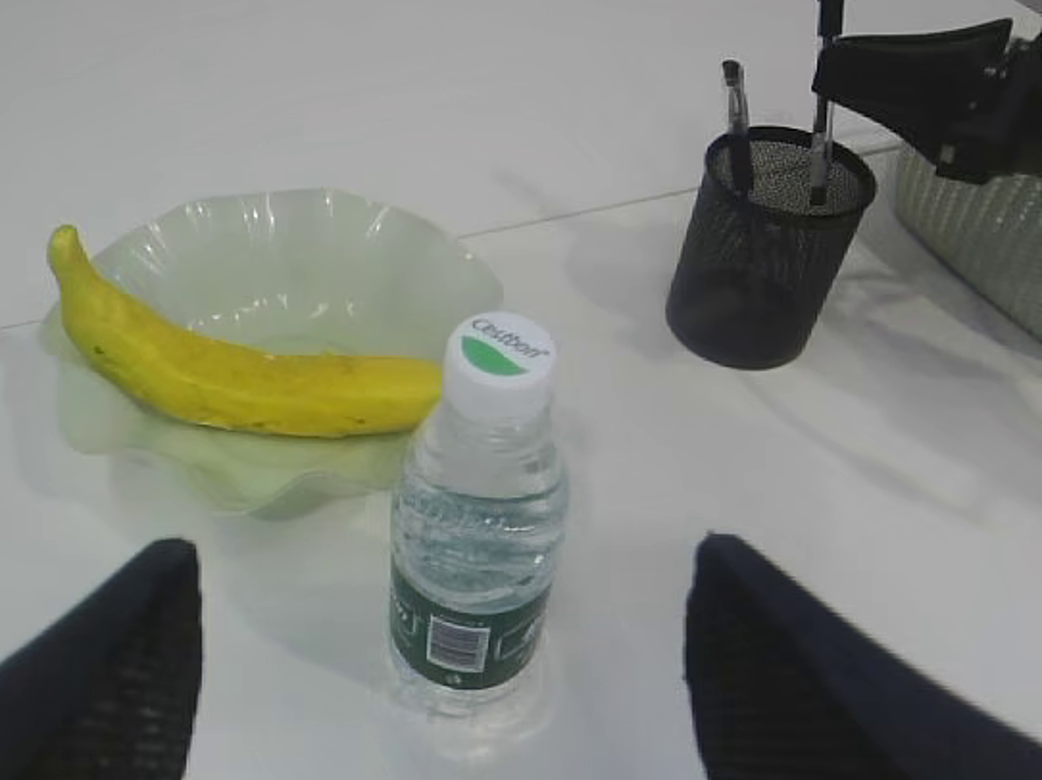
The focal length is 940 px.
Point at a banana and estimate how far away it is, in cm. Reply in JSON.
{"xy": [206, 381], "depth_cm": 45.1}
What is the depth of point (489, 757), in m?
0.362
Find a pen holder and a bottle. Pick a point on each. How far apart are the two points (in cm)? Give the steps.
Pen holder: at (762, 256), depth ≈ 47.5 cm
Bottle: at (479, 496), depth ≈ 29.0 cm
Gap across the image ≈ 17.7 cm
Depth gap = 47.5 - 29.0 = 18.5 cm
Distance = sqrt(gap across the image^2 + depth gap^2) = sqrt(17.7^2 + 18.5^2) = 25.6 cm
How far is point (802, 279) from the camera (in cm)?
48.1
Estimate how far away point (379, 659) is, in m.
0.389
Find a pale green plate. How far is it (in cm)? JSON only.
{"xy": [293, 271], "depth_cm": 53.2}
